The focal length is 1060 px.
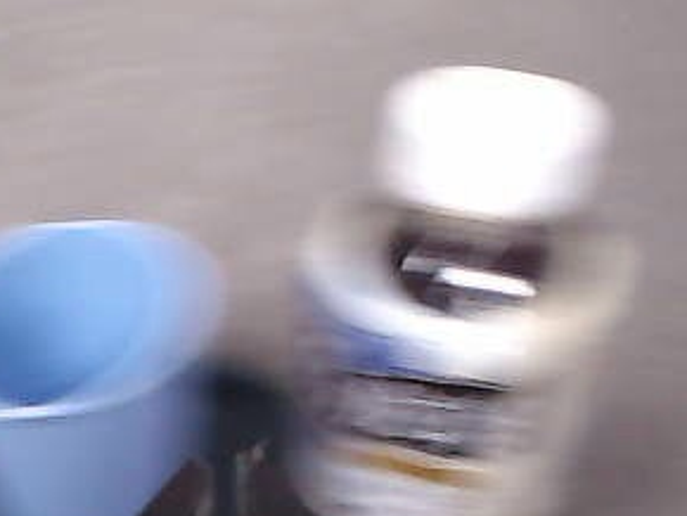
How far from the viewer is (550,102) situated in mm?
227

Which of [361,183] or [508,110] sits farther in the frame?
[361,183]

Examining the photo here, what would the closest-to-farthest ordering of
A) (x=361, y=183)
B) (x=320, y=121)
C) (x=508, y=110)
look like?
(x=508, y=110), (x=361, y=183), (x=320, y=121)

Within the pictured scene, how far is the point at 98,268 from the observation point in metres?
0.354

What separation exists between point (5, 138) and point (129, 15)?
140mm

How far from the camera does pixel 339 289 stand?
237 millimetres

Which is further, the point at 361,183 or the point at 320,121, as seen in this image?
the point at 320,121

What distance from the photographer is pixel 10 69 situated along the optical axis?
0.619 m

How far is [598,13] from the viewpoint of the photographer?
65.7 cm

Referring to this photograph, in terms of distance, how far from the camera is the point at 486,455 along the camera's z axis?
245 mm

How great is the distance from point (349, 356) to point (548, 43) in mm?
434

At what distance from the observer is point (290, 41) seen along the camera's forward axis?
0.639 metres

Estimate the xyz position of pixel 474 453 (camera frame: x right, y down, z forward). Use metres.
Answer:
(0.029, 0.043, 0.244)

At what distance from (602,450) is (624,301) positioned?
83 millimetres

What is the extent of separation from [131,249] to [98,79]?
29.2 centimetres

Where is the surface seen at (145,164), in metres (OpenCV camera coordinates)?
(-0.103, -0.049, 0.550)

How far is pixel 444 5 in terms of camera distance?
0.668 metres

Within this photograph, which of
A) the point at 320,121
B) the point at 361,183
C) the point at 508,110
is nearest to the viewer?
the point at 508,110

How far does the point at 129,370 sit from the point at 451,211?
0.606 ft

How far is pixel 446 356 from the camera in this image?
226 millimetres

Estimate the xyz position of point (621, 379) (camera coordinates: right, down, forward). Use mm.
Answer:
(110, 49, 444)

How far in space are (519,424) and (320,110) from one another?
36.9 centimetres
